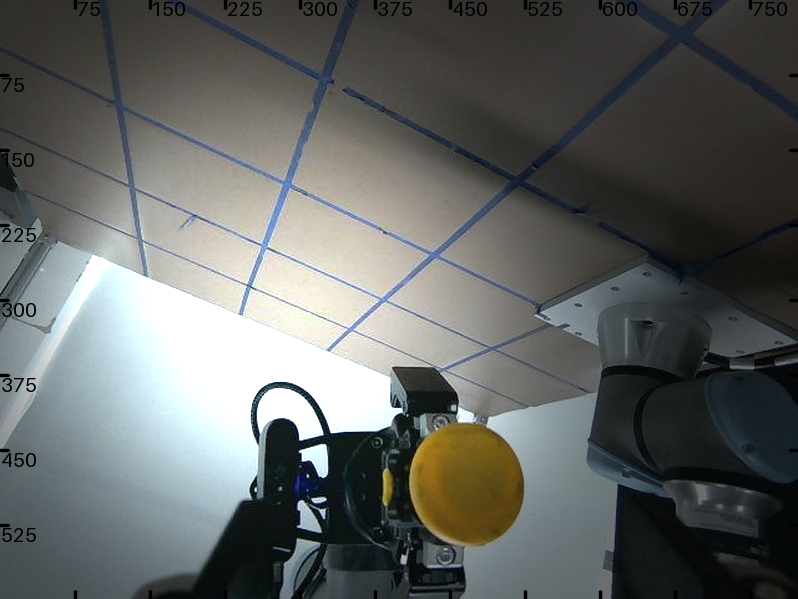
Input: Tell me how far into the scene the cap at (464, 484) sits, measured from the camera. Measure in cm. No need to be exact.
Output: 23
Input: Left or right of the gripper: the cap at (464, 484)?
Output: right
